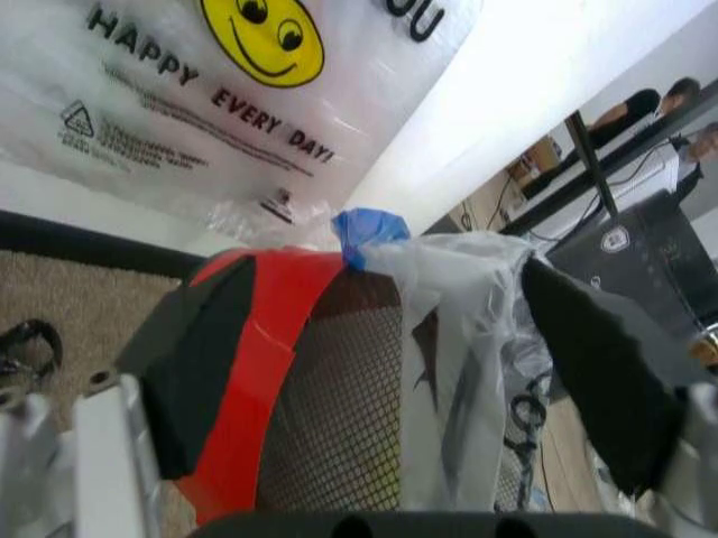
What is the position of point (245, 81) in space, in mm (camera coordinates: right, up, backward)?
(-94, 118, -302)

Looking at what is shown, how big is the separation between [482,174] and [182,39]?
50.7cm

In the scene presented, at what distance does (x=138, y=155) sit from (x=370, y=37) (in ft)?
0.69

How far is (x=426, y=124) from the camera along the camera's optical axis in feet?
1.61

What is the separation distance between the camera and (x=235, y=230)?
398 mm

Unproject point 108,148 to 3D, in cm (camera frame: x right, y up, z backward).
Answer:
(-20.2, 7.4, -29.2)

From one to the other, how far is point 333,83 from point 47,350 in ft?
1.28

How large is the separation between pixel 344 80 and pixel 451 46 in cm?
10.4

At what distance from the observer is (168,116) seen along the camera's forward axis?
297 mm

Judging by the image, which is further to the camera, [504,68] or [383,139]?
[504,68]

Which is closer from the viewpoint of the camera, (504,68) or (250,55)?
(250,55)

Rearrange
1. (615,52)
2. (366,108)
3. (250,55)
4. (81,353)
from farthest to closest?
(615,52), (81,353), (366,108), (250,55)

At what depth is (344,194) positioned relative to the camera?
0.43 m

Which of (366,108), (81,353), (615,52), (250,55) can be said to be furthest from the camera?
(615,52)

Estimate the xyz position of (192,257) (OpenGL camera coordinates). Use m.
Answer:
(-0.246, 0.014, -0.539)

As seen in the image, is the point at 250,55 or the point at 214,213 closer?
the point at 250,55

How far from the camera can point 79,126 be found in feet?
0.91

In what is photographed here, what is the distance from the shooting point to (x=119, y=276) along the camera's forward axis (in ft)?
1.61

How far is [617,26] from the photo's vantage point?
471 mm

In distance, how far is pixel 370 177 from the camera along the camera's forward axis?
534mm

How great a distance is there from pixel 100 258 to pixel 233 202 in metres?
0.23

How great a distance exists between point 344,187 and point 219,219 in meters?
0.14

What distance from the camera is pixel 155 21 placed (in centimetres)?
25.6
